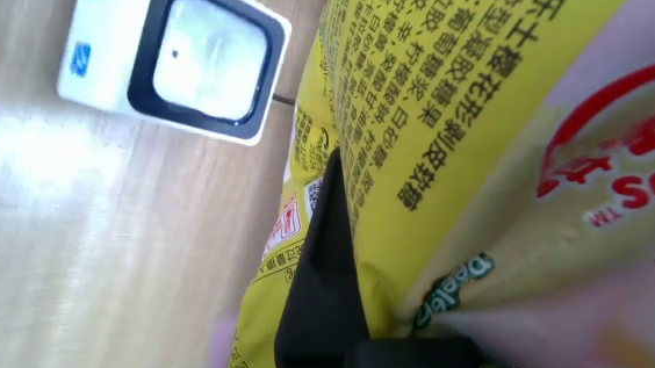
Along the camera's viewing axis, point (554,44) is 46 mm out.
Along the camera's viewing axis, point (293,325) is 72 mm out.
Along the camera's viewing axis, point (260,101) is 276 mm out.
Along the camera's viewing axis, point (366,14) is 73 mm out.
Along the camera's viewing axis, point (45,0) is 214 mm out.
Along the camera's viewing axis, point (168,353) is 358 mm out.
